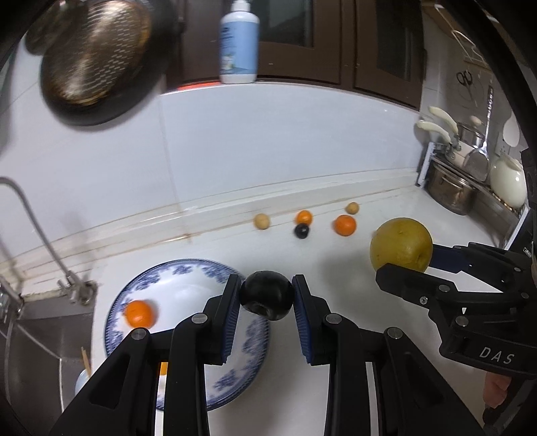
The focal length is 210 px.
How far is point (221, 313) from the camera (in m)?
0.085
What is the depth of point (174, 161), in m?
0.286
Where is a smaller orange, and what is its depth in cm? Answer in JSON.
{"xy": [344, 224], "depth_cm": 34.8}
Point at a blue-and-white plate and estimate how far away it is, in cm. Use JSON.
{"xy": [178, 288], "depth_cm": 26.1}
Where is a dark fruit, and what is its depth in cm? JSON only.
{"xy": [265, 294], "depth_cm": 10.8}
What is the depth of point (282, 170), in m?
0.371
